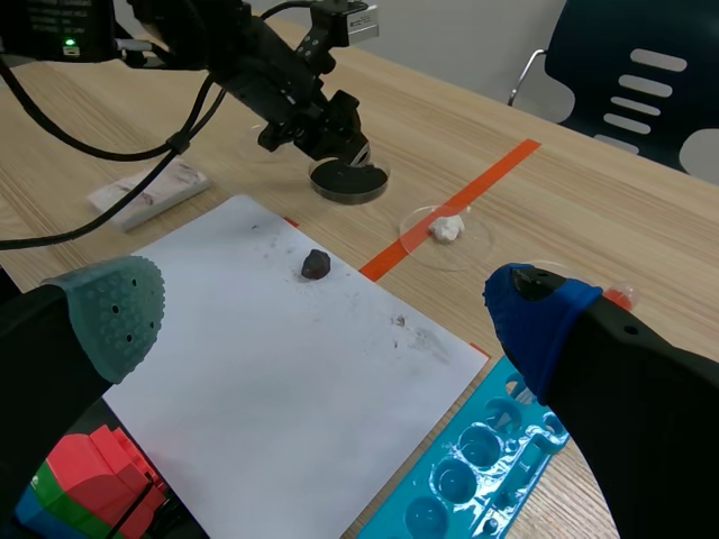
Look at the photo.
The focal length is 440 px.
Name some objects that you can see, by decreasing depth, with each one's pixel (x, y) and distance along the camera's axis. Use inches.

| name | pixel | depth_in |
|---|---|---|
| dark blue chair | [643, 75] | 39.8 |
| petri dish with black material | [337, 181] | 19.1 |
| white rectangular box | [179, 182] | 18.2 |
| clear petri dish | [473, 246] | 16.9 |
| white clay lump | [444, 229] | 16.8 |
| white paper sheet | [274, 402] | 12.3 |
| red plastic block | [96, 472] | 9.3 |
| blue plastic tray | [478, 474] | 8.5 |

